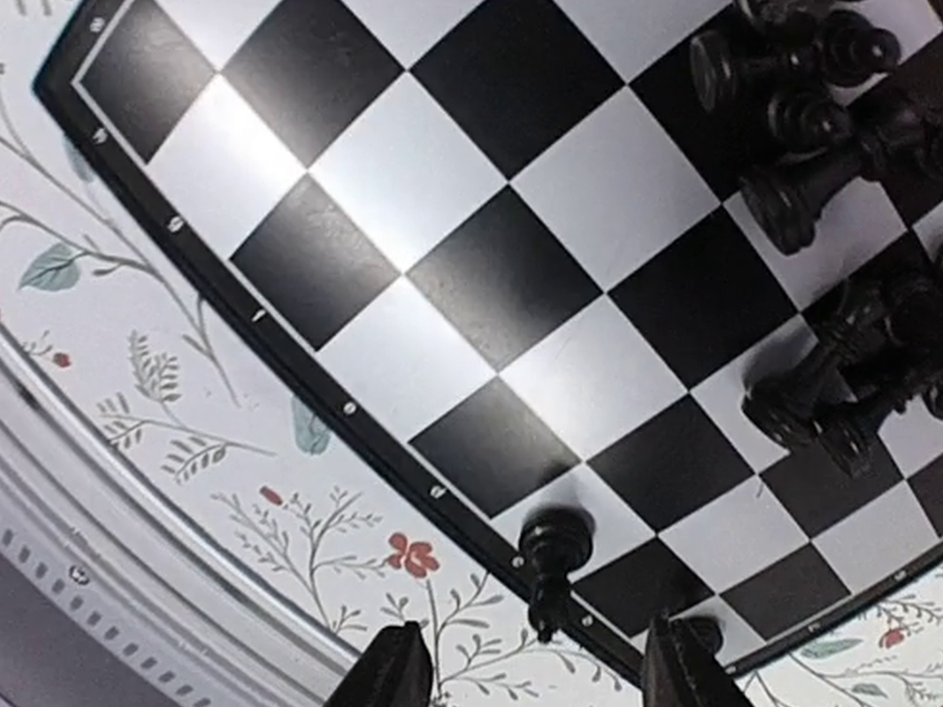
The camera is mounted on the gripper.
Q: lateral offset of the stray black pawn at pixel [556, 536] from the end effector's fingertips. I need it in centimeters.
0.7 to the right
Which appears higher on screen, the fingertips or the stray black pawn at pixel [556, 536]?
the stray black pawn at pixel [556, 536]
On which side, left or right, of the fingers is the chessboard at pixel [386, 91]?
left
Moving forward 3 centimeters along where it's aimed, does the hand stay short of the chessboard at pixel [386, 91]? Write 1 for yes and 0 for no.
1
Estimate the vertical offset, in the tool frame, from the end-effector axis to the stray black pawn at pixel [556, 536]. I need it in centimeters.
3.1 down
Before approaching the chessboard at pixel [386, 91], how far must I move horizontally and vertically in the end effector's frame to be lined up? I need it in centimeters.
2.9 to the left / 7.5 up
